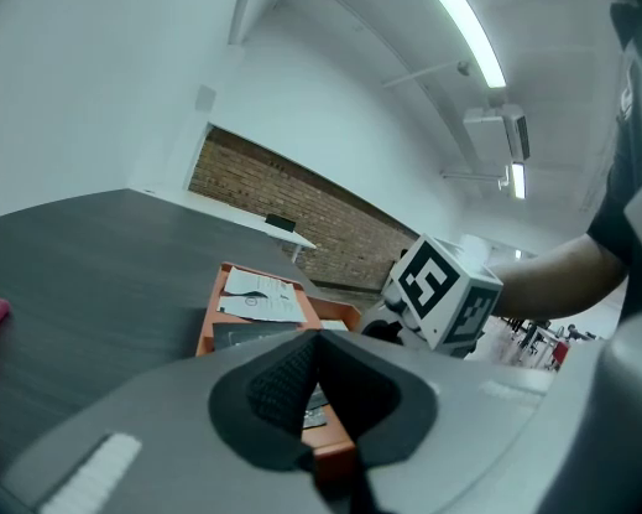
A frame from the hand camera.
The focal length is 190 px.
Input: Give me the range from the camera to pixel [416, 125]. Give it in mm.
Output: About 2258 millimeters.
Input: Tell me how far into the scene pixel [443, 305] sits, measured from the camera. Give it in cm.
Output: About 13.2 centimeters.
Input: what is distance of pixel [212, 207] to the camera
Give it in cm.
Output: About 104.5 centimeters.
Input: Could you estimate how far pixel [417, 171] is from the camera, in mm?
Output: About 2587 millimeters.
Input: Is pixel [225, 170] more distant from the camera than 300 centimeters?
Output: No.
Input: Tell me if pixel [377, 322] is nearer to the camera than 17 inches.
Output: Yes.
